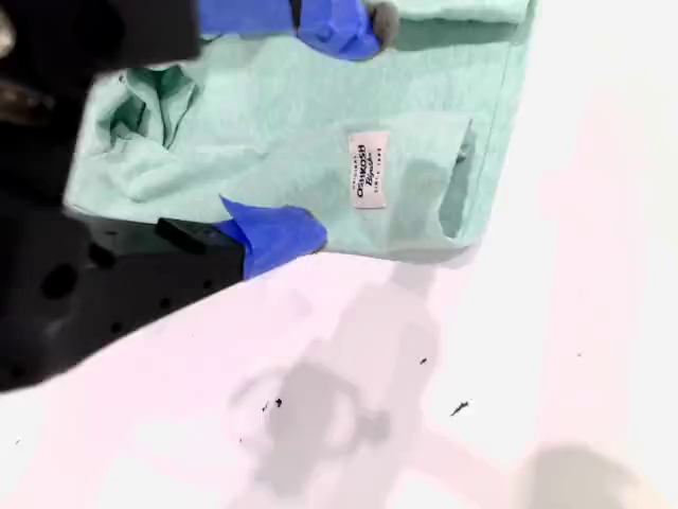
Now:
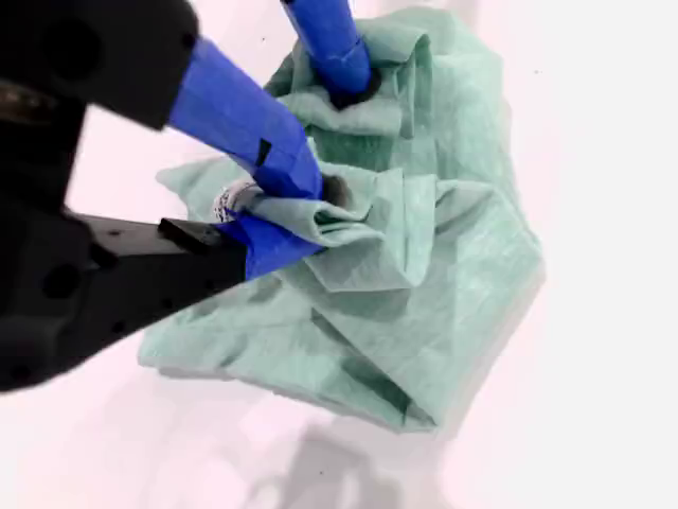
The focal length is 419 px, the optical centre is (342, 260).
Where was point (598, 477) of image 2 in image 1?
[398, 309]
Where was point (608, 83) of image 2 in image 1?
out of view
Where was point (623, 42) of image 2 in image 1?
out of view
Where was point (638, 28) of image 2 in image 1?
out of view
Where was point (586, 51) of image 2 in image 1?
out of view
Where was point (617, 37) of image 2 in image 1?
out of view
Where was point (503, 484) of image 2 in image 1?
[342, 322]
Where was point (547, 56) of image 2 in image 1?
out of view
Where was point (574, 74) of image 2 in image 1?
out of view
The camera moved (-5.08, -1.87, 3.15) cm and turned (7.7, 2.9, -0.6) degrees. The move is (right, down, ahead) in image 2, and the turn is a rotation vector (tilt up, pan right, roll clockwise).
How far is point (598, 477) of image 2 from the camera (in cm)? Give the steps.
Same point in image 1: (398, 309)
Lens distortion: small
With the camera's turn undone = (398, 309) rotated by (-7.7, -2.9, 0.6) degrees = (377, 367)
Disparity in x = 377 − 598 = -221 px
Pixels from centre = 377 − 342 = 35 px
Depth = (focal length × move right − pixels from centre × move ahead) / disparity = (419 × (-5.08) − 35 × 3.15) / (-221) = (-2128.52 − 110.25) / (-221) = -2238.77 / (-221) = 10.1 cm
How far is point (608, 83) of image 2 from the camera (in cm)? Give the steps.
Same point in image 1: out of view, so can't triangulate
Depth ≈ 11.1 cm
